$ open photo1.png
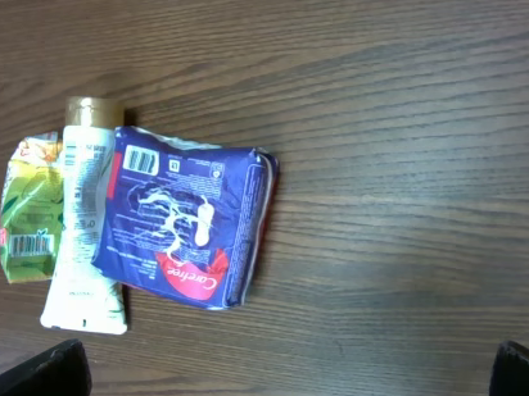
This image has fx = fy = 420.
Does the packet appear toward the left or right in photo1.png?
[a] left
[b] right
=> [a] left
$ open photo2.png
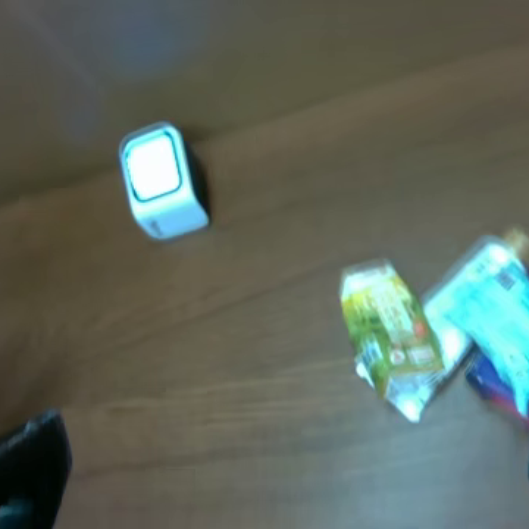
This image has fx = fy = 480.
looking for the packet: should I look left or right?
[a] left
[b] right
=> [b] right
